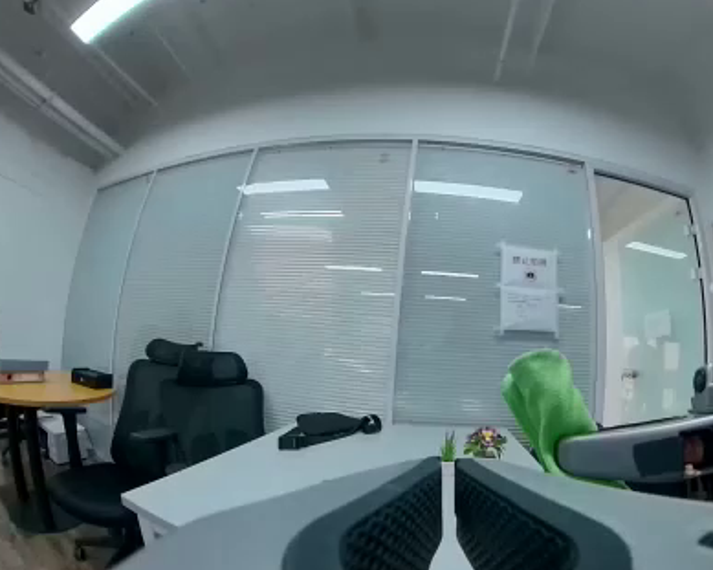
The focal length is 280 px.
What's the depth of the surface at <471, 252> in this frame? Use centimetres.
135.4 centimetres

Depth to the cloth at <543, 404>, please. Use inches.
5.3 inches

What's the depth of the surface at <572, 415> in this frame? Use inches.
4.9 inches

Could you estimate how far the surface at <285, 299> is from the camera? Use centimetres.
156.4 centimetres

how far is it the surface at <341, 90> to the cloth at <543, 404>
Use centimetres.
229.4 centimetres

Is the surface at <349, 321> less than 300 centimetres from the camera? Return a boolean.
true

